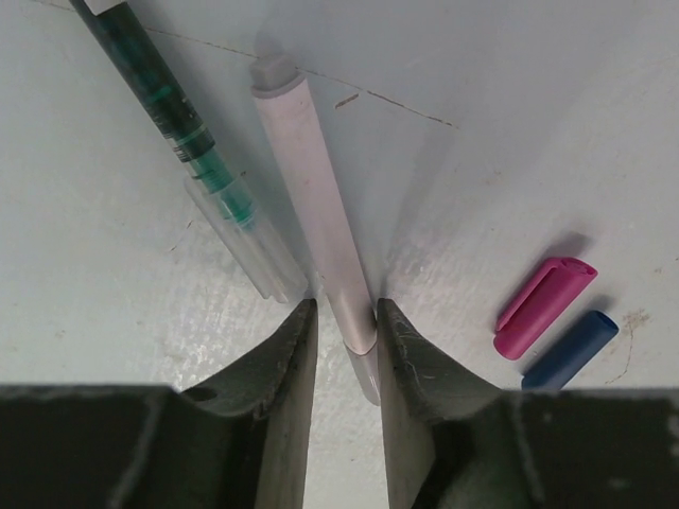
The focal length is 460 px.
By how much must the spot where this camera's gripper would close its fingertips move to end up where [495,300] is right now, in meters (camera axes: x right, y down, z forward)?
(0.052, -0.002, 0.007)

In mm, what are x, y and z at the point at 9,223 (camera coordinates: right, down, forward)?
(-91, -9, 127)

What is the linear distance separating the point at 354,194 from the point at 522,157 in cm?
4.8

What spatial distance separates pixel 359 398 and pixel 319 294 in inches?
2.40

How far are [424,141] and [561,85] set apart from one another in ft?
0.123

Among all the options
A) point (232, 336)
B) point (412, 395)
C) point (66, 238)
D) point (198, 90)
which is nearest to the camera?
point (412, 395)

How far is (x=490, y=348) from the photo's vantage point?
0.170 metres

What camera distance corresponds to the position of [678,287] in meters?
0.159

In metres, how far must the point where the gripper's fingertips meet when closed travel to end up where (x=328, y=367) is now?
0.032

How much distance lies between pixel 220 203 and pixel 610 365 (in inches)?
6.49

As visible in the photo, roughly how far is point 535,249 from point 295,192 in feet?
0.265

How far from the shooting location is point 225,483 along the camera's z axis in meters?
0.042

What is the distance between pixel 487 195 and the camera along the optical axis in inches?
5.22

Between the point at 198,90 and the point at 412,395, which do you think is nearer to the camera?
the point at 412,395

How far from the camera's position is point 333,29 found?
0.105 meters

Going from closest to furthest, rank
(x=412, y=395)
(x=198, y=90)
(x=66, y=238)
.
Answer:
1. (x=412, y=395)
2. (x=198, y=90)
3. (x=66, y=238)

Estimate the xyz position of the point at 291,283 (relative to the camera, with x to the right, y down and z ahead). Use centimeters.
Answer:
(-1.4, 0.9, 13.7)

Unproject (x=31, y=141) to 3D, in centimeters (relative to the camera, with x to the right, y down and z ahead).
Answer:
(-7.7, -2.8, 11.5)

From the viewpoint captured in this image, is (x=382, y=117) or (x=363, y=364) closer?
(x=382, y=117)

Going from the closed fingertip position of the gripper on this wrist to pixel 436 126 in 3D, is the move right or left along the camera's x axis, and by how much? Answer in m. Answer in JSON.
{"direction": "right", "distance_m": 0.023}

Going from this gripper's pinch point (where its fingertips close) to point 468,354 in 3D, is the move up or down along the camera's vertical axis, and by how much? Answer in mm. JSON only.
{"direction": "down", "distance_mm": 20}

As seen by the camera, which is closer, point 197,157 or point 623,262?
point 197,157

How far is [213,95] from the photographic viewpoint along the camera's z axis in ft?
0.367

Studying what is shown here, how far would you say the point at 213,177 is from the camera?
116mm

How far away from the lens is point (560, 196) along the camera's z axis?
13.4 cm

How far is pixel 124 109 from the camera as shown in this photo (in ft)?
0.368
